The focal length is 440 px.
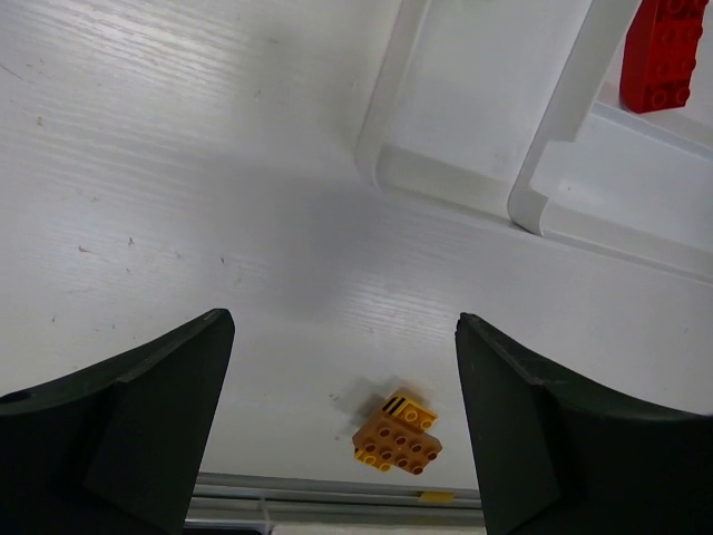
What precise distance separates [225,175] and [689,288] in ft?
1.205

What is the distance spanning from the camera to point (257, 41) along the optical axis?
0.222 meters

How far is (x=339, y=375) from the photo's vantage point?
31.7 cm

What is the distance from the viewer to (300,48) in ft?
0.746

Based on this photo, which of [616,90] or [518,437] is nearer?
[518,437]

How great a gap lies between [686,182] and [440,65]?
0.204m

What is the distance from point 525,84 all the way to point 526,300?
15.0 cm

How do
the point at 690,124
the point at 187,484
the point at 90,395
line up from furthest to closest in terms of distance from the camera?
the point at 690,124 → the point at 187,484 → the point at 90,395

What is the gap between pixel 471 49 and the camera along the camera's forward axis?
244 mm

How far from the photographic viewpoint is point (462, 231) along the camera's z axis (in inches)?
11.41

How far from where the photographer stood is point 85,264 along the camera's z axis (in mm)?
249

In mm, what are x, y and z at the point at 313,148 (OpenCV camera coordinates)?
(-24, -70, 249)

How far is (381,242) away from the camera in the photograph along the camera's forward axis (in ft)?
0.923

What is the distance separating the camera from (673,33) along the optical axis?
0.240 m

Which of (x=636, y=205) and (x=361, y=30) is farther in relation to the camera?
(x=636, y=205)

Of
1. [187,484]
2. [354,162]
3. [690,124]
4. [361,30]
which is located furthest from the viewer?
[690,124]

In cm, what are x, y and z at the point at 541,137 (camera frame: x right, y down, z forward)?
(11.4, -8.2, 26.7)

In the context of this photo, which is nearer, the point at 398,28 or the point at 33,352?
the point at 398,28

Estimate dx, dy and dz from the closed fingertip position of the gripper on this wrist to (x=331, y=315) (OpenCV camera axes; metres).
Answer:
(-0.011, 0.013, 0.146)

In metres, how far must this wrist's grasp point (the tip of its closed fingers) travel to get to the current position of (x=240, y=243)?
0.134

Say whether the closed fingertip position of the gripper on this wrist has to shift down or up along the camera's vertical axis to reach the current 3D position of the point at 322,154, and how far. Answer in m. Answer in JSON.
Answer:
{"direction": "up", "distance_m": 0.084}

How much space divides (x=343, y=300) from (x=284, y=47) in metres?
0.154

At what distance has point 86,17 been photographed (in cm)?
20.4

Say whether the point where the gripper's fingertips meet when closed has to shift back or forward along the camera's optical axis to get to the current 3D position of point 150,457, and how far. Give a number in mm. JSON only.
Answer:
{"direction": "back", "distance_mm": 56}

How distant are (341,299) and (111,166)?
6.06 inches

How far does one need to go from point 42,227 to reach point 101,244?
30 mm

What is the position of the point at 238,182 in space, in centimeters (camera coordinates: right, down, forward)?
(-6.7, -5.1, 24.8)
